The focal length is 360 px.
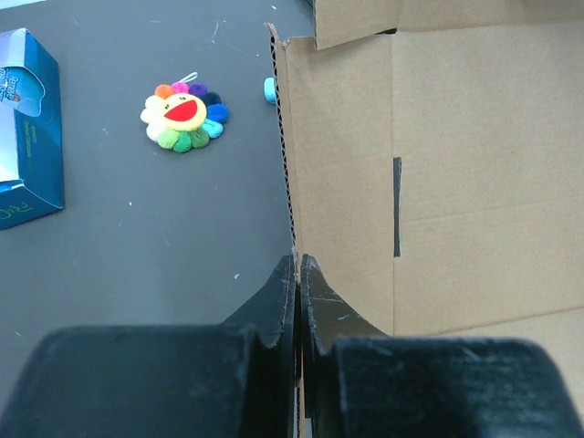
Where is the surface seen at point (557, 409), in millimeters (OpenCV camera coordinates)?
(22, 16, 29)

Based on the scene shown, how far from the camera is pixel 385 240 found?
0.20m

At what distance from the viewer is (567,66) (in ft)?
0.62

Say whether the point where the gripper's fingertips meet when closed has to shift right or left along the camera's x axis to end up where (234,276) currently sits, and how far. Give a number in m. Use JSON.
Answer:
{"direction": "left", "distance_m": 0.044}

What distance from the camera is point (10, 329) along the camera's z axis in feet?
0.75

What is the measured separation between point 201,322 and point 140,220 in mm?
95

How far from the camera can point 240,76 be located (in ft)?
1.16

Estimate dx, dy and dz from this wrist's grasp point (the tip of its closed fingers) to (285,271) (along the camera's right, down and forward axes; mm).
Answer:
(-5, -1, -24)

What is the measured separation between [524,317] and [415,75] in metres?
0.17

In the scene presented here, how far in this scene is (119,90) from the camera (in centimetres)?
34.2

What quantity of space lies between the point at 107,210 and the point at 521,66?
0.29m

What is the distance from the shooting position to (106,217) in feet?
0.89

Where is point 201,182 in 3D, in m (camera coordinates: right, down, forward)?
(-0.077, -0.031, 0.289)

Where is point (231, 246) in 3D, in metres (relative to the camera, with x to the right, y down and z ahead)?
(-0.048, 0.020, 0.260)

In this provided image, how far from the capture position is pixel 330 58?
0.515ft

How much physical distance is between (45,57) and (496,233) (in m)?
0.41

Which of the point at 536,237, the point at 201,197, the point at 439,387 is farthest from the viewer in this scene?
the point at 201,197

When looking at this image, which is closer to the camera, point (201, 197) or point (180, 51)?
point (201, 197)

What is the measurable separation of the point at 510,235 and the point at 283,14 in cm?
34.7

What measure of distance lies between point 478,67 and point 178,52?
30.5cm

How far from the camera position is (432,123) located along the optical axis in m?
0.19

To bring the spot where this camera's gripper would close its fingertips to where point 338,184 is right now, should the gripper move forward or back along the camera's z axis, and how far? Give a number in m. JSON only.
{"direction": "forward", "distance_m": 0.027}

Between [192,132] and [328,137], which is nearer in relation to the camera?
[328,137]

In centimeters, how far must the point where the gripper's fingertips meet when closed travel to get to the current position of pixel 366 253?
6.0

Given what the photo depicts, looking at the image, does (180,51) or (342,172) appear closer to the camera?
(342,172)

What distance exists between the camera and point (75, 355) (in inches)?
1.29

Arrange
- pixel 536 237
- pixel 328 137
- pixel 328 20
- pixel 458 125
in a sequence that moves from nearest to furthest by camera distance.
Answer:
pixel 328 20 → pixel 328 137 → pixel 458 125 → pixel 536 237
